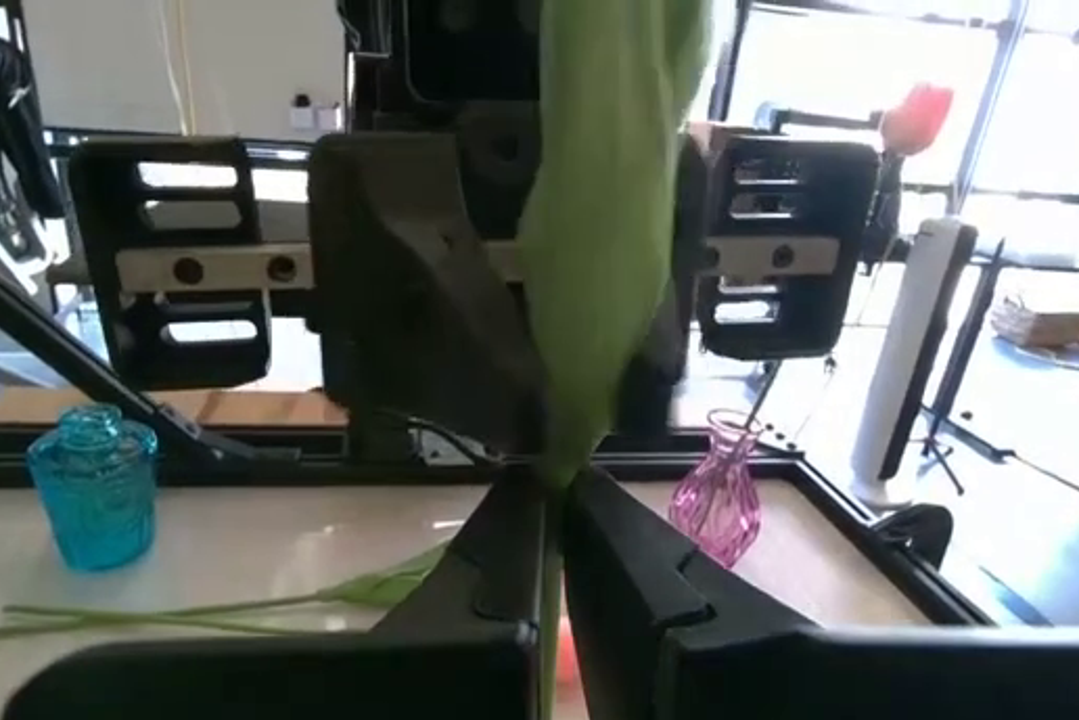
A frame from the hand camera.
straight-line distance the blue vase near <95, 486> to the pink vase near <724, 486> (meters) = 0.398
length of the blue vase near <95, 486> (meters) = 0.103
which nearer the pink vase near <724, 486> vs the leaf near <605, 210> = leaf
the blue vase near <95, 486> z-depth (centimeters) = 40.2
